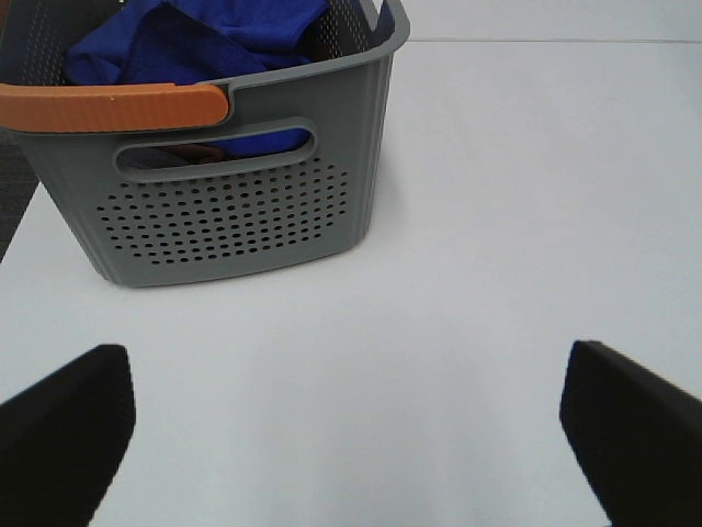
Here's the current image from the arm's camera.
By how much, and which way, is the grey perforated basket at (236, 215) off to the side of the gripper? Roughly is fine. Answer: About 8 cm left, I think.
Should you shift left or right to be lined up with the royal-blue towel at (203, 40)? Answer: I'd say left.
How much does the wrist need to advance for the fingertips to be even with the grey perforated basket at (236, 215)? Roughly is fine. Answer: Estimated 26 cm.
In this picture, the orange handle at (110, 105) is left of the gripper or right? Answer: Pretty sure it's left.
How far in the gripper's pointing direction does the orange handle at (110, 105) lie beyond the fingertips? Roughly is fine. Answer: 20 cm.
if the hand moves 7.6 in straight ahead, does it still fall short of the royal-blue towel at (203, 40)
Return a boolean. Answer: true
